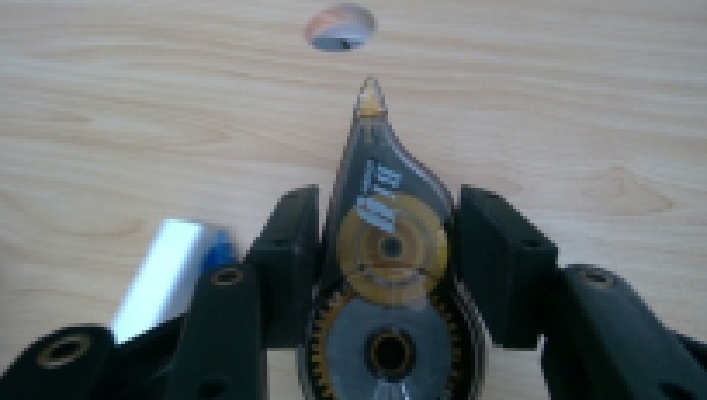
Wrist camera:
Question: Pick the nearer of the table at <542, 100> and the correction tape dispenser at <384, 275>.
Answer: correction tape dispenser

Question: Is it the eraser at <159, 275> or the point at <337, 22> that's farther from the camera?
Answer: point at <337, 22>

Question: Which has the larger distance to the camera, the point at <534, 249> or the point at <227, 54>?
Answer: point at <227, 54>

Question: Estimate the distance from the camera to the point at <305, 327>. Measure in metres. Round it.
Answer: 0.08

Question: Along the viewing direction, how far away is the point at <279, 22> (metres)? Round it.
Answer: 0.26

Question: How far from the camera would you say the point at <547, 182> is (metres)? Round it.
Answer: 0.18

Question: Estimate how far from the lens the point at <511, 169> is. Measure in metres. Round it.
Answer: 0.18

